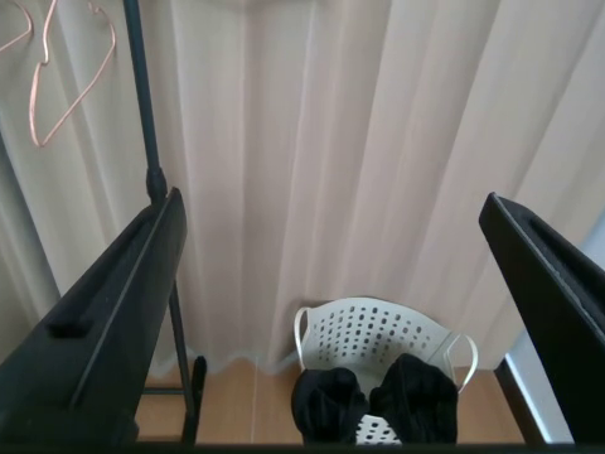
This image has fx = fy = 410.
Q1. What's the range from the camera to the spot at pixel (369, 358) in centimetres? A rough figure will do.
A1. The camera is 131 cm from the spot at pixel (369, 358).

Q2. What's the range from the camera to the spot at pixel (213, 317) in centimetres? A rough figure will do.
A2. The camera is 117 cm from the spot at pixel (213, 317).

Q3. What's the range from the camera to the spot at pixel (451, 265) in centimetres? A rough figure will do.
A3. The camera is 107 cm from the spot at pixel (451, 265).

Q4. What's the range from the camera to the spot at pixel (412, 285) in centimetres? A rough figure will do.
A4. The camera is 113 cm from the spot at pixel (412, 285).

